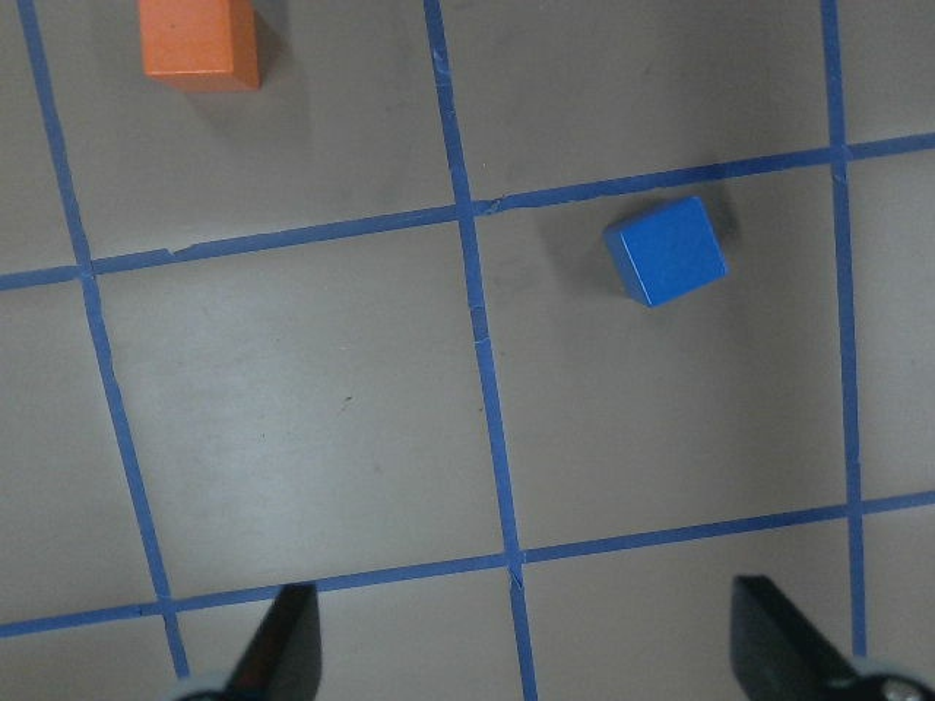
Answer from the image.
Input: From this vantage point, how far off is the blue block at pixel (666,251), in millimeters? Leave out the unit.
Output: 386
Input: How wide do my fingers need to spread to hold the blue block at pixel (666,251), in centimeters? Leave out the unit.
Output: 5.8
